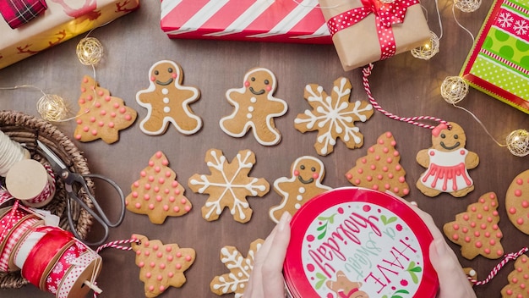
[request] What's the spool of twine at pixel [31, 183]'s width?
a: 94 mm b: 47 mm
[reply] b: 47 mm
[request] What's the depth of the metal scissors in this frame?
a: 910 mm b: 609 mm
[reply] a: 910 mm
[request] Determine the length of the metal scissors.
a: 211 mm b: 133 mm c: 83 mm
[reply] b: 133 mm
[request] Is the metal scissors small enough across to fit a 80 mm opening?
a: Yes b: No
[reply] a: Yes
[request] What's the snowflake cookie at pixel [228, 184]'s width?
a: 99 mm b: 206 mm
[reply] a: 99 mm
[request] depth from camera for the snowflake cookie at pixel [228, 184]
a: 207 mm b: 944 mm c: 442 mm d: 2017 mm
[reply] b: 944 mm
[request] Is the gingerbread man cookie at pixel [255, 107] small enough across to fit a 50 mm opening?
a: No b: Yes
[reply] a: No
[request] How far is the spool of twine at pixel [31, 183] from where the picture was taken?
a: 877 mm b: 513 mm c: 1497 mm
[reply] a: 877 mm
